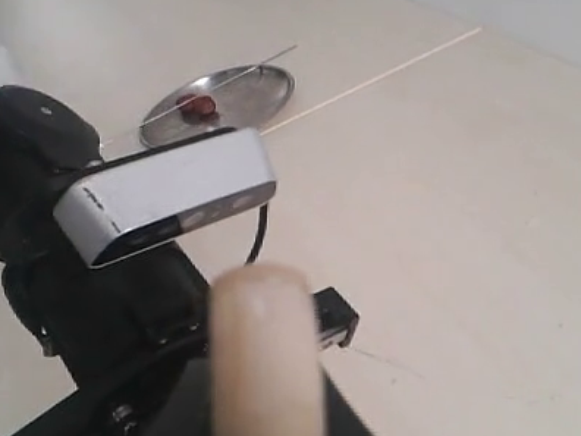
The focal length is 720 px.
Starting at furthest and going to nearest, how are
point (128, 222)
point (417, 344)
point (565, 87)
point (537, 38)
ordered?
point (537, 38), point (565, 87), point (417, 344), point (128, 222)

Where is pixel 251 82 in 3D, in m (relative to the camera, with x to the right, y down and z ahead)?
(-0.051, -0.177, 0.942)

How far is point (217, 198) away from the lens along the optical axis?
0.685ft

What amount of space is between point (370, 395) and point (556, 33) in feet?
1.50

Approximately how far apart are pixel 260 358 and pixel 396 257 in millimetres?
534

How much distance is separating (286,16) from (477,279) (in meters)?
0.67

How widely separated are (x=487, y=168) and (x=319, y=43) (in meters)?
0.40

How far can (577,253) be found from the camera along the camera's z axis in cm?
55.3

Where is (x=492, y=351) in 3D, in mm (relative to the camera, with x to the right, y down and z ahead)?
(135, 90, 501)

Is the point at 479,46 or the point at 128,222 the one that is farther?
the point at 479,46

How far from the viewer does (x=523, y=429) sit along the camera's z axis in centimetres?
44.9

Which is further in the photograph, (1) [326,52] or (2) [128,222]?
(1) [326,52]

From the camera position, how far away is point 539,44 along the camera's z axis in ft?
2.61

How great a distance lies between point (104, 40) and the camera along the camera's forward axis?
126.5 cm

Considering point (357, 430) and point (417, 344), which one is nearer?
point (357, 430)

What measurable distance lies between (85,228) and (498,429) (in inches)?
13.48

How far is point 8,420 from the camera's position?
576 millimetres

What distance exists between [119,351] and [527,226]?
0.43 m

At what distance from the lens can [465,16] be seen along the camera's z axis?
0.90m

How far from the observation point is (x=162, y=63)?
43.30 inches

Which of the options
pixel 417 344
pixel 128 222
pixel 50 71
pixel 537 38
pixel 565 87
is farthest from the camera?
pixel 50 71

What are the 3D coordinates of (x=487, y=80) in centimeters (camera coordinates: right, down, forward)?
(20.8, -14.6, 78.5)

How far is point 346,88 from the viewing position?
0.86 meters
